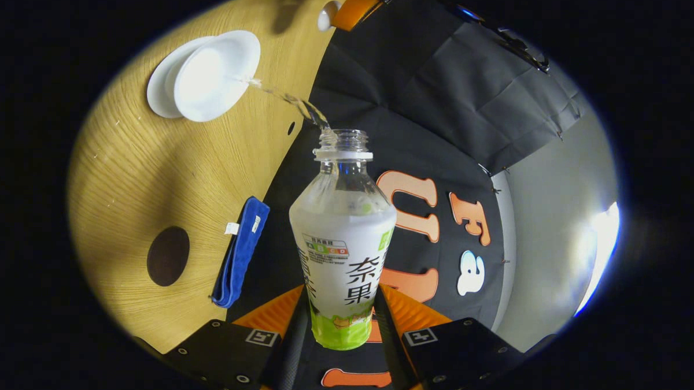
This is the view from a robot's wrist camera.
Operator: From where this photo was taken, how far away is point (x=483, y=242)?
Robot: 823 millimeters or so.
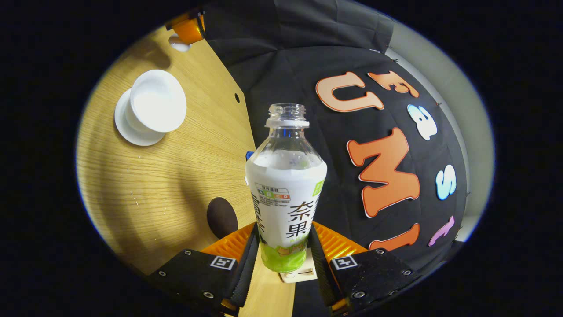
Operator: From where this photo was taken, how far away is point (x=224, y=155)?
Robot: 358 millimeters or so.
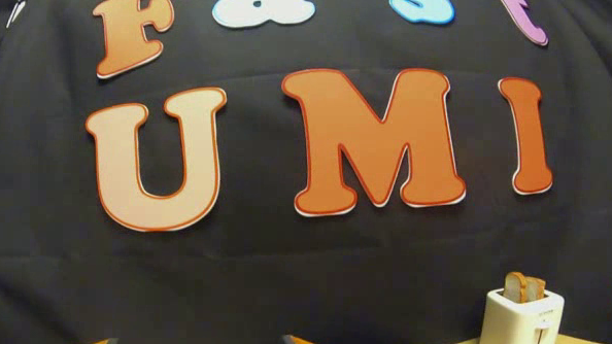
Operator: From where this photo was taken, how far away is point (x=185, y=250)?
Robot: 585 millimeters or so.
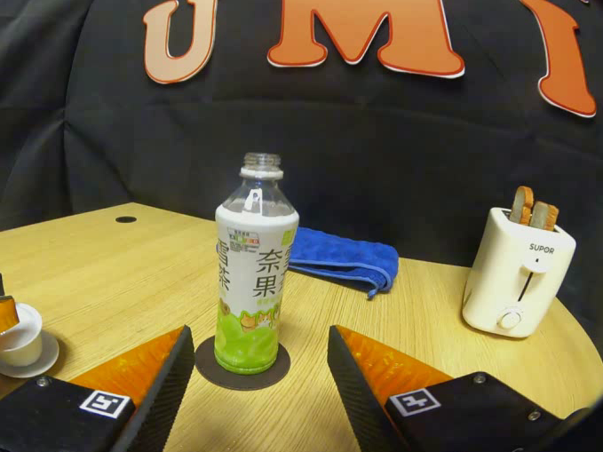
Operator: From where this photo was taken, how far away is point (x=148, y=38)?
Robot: 541 millimeters or so.
